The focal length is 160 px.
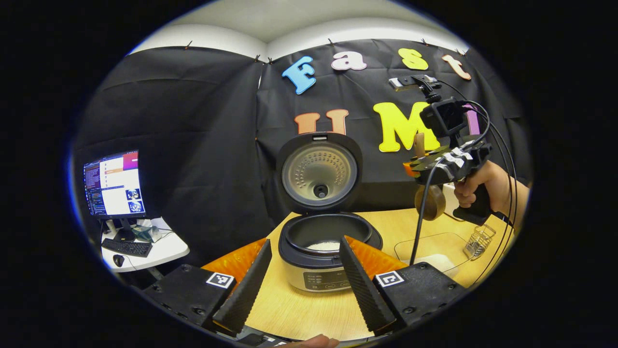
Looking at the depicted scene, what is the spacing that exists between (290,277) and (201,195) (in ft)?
2.245

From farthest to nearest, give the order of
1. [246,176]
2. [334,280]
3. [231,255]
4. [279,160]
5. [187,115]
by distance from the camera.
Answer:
[246,176]
[187,115]
[279,160]
[334,280]
[231,255]

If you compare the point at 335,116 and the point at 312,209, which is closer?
the point at 312,209

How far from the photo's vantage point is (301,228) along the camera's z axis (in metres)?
0.361

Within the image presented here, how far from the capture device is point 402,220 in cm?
55.7

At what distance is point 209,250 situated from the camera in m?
0.653

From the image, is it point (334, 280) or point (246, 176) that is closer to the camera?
point (334, 280)

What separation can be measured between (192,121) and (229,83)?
15.04 inches

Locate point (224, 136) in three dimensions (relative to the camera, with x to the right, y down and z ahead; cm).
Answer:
(-47.5, -25.1, 75.7)

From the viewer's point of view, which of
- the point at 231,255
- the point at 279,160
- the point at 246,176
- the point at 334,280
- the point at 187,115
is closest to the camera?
the point at 231,255

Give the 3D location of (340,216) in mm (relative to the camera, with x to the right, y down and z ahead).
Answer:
(87, 125, 385)

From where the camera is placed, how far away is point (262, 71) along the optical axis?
88.1 cm

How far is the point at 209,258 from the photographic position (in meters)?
0.640

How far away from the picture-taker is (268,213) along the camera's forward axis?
0.965 meters

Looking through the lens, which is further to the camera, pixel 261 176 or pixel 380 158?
pixel 261 176

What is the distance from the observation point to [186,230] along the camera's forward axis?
57.3cm

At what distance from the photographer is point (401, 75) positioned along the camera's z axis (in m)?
0.530

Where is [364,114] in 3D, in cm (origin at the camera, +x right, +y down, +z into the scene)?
(28.8, -34.8, 68.4)

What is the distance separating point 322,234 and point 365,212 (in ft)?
1.439

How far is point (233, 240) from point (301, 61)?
4.585ft

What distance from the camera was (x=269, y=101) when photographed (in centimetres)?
88.6

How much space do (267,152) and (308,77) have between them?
2.011 feet

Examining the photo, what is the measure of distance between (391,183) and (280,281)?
0.660 meters
